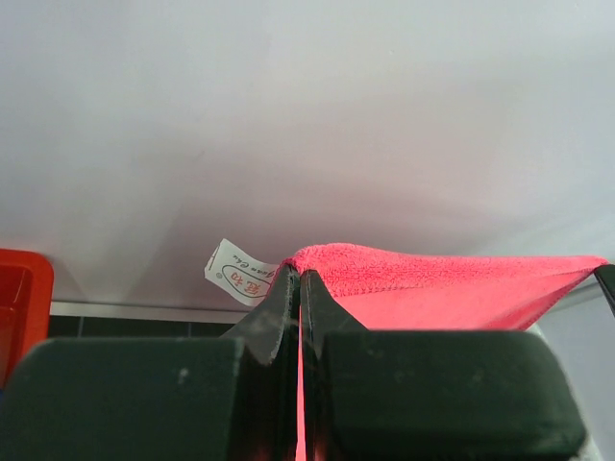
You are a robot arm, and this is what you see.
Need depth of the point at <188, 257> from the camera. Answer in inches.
I'd say 12.9 in.

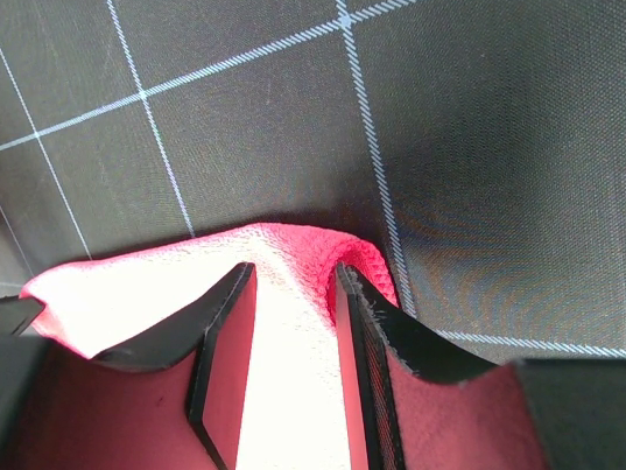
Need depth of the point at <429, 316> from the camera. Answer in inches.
I'd say 6.4 in.

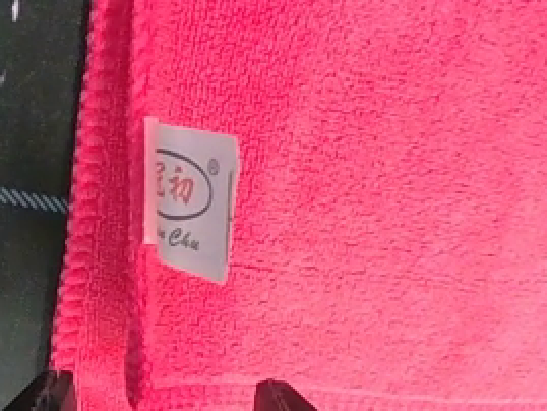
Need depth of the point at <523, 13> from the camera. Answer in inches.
I'd say 7.5 in.

